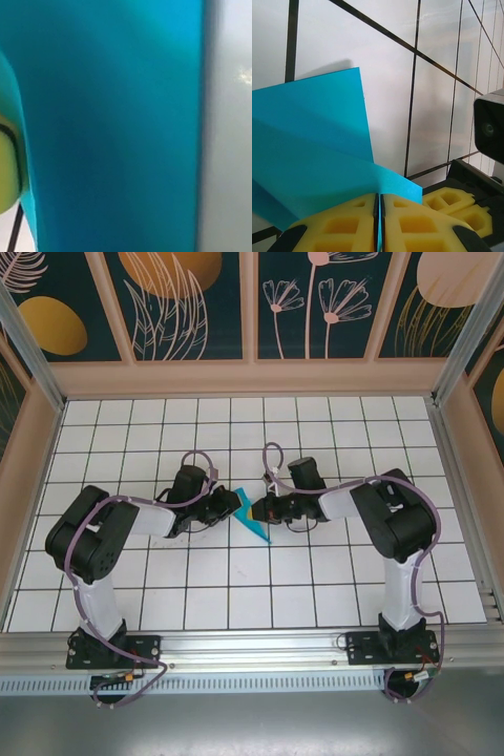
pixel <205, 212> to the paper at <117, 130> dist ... 0.025 m
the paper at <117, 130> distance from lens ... 0.096 m
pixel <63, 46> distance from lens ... 0.109 m
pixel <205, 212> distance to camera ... 0.084 m
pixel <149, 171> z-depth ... 0.090 m
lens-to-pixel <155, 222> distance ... 0.089 m
